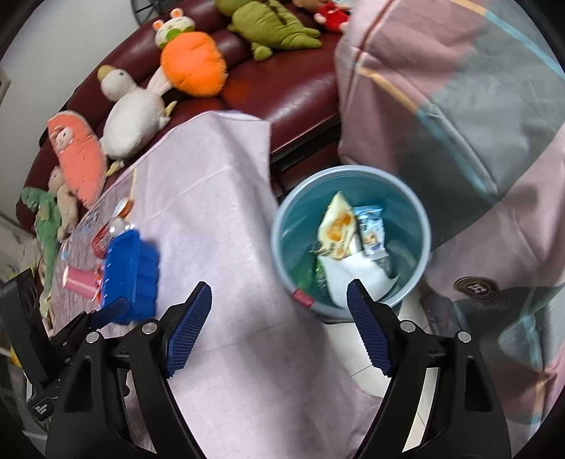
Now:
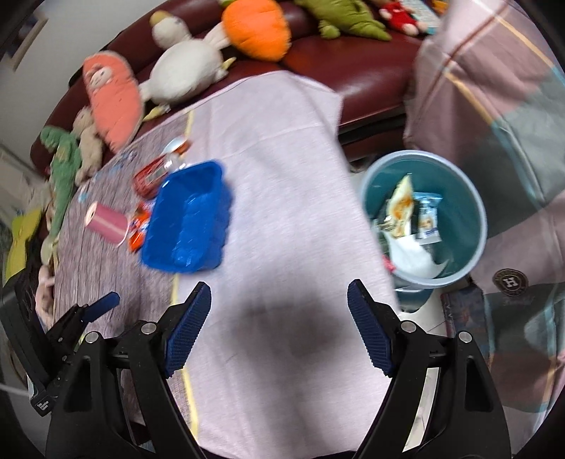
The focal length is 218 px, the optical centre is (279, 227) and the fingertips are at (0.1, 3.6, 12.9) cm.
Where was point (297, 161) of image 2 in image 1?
[203, 213]
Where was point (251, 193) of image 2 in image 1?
[172, 249]
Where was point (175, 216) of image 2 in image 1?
[122, 276]
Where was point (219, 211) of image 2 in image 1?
[141, 272]
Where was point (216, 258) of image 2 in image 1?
[150, 310]
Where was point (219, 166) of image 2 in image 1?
[138, 233]
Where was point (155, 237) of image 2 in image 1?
[108, 295]
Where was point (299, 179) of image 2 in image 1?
[204, 232]
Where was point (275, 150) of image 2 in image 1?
[189, 204]
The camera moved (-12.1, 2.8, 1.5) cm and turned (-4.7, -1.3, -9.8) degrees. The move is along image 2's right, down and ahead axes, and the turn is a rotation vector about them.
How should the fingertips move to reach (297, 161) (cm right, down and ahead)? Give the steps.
Match in image 1: (203, 213)
Lens distortion: small
With the camera's turn undone = (203, 213) rotated by (4.7, 1.3, 9.8) degrees = (213, 183)
Shift in x = 213 - 297 = -84 px
Pixels from centre = 213 - 279 = -66 px
Depth = (focal length * move right - pixels from centre * move ahead) / shift = (218 * (-12.1) - (-66) * 1.5) / (-84) = (-2637.8 - (-99)) / (-84) = -2538.8 / (-84) = 30.2 cm
Right of the camera: about 2.6 cm
Down from the camera: about -9.5 cm
From the fingertips = (right, down, depth) - fingertips = (2.6, -9.5, 30.2) - (0.1, 3.6, 12.9) = (2.5, -13.1, 17.3) cm
Would the fingertips close on that exact spot? no
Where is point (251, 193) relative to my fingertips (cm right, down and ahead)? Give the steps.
Match in image 1: (172, 249)
Lens distortion: too large to triangulate
Estimated depth: about 29.5 cm
Right of the camera = (x - centre x) * depth / focal length = (251 - 279) * 29.5 / 218 = -3.8 cm
Down from the camera = (y - centre y) * depth / focal length = (193 - 227) * 29.5 / 218 = -4.6 cm
From the fingertips = (right, down, depth) - fingertips = (-3.8, -4.6, 29.5) - (0.1, 3.6, 12.9) = (-3.9, -8.2, 16.6) cm
Would the fingertips close on that exact spot? no
